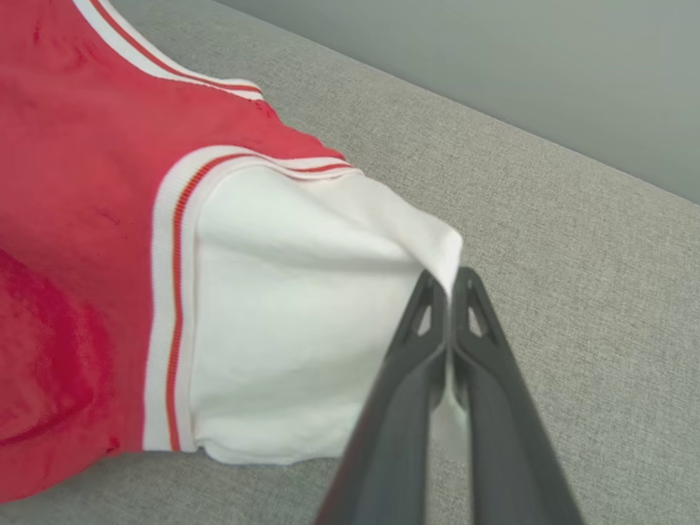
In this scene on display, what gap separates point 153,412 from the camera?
6.53 inches

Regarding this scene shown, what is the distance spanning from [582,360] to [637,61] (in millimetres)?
315

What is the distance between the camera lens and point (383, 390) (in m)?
0.071

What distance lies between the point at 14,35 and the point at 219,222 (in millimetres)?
178

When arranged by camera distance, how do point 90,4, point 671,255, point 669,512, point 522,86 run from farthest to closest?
point 522,86, point 671,255, point 90,4, point 669,512

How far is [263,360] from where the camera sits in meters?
0.142

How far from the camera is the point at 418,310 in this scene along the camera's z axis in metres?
0.091

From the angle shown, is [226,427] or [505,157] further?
[505,157]

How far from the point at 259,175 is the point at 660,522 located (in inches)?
9.54

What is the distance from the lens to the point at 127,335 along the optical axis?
0.564 ft

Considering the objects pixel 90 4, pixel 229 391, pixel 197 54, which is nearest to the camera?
pixel 229 391

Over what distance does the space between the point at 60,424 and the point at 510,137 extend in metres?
0.297

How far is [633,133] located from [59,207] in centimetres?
49.6

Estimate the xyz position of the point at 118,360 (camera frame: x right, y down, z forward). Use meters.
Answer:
(-0.083, 0.036, 0.178)

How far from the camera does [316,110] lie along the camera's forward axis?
0.295 meters

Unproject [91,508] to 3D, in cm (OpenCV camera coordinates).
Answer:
(-10.3, 9.9, 19.9)

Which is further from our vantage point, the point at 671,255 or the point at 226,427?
the point at 671,255

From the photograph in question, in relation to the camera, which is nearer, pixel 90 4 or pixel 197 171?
pixel 197 171

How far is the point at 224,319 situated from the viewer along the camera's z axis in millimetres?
144

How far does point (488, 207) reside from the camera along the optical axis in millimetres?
266

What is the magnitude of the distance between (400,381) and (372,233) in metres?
0.052

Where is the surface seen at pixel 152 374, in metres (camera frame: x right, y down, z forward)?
(-0.064, 0.037, 0.160)

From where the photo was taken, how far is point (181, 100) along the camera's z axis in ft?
0.662
